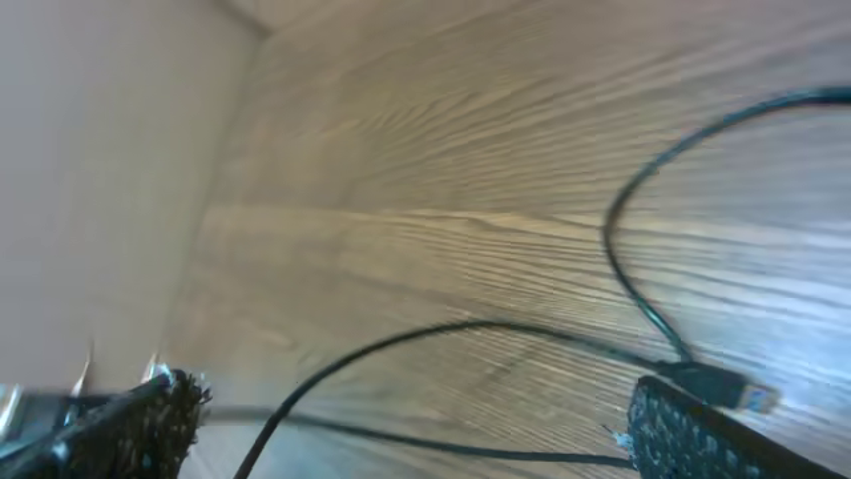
| lateral correction for the silvery USB plug at pixel <747, 394> | Right |
| TCP approach distance the silvery USB plug at pixel <747, 394> | 91 mm |
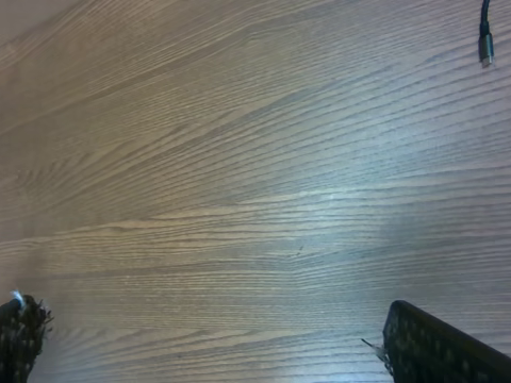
| lateral correction for the silvery plug at pixel <485, 46> | Right |
| TCP approach distance the silvery plug at pixel <485, 46> | 291 mm |
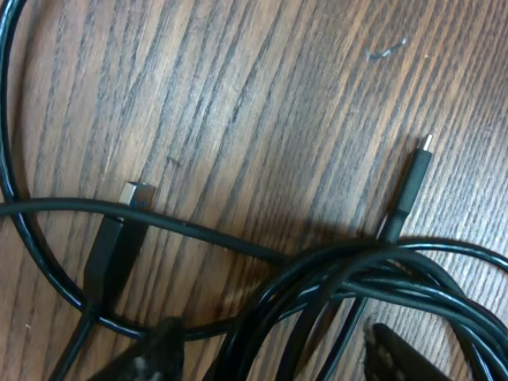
| lateral correction for the thin plug at pixel <416, 169> | Right |
| TCP approach distance the USB plug at pixel <128, 197> | 48 mm |
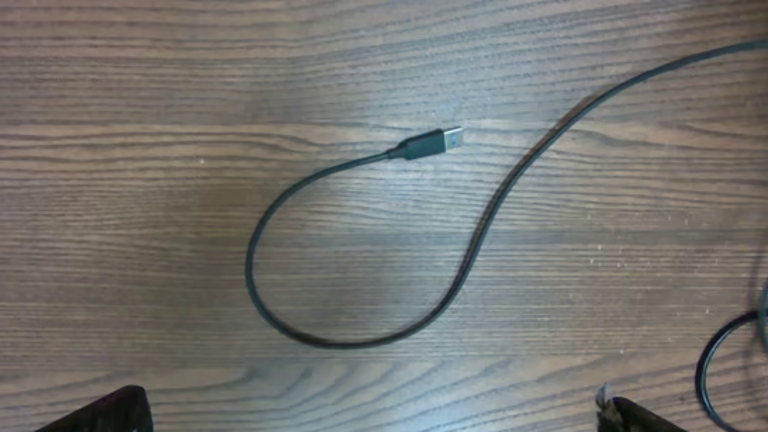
| lateral correction for the plug at pixel <438, 141> | Right |
| TCP approach distance the plug at pixel <438, 141> | 224 mm |
